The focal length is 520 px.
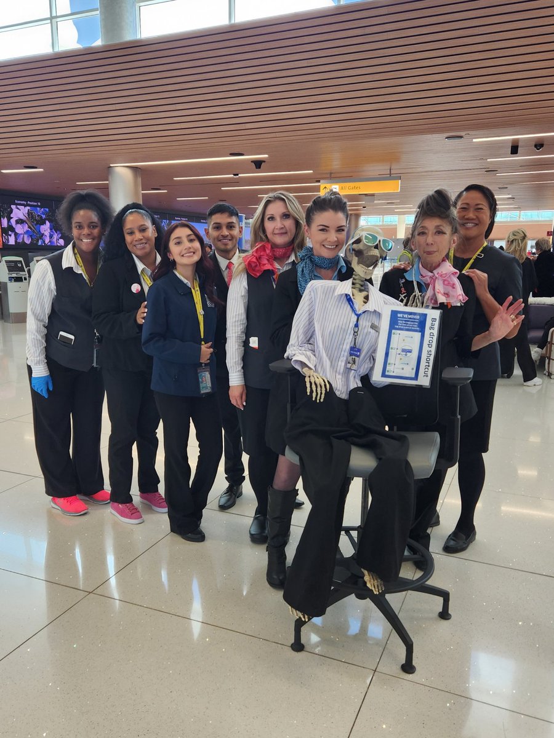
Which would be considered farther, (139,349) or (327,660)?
(139,349)

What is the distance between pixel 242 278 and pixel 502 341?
2.04 m

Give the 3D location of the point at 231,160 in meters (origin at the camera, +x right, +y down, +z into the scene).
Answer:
(-0.88, -4.05, 10.02)

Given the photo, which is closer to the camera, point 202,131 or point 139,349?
point 139,349

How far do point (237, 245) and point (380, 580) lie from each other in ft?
6.53

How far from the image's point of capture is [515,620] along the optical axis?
6.36 feet

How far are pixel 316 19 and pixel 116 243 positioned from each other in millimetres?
5631

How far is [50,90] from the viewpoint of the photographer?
7.93 metres

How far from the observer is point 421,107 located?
6.82 m

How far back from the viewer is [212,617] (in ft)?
6.39

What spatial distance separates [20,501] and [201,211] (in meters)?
19.9

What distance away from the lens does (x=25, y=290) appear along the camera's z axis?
11.1m

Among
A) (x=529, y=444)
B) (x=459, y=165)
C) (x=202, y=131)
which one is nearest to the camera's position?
(x=529, y=444)

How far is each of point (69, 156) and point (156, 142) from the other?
2.28m

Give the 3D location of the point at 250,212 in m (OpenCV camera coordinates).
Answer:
(-1.02, -6.11, 20.08)

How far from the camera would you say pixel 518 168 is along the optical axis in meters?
10.8

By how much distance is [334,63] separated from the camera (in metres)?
6.57

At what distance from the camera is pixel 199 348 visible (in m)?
2.31

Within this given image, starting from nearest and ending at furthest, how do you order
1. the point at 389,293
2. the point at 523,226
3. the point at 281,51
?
the point at 389,293 → the point at 281,51 → the point at 523,226

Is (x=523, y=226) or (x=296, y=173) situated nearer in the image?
(x=296, y=173)

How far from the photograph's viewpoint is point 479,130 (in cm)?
750

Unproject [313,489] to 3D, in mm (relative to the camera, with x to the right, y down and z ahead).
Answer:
(115, 379, 1612)

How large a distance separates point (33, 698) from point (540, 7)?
7176 mm
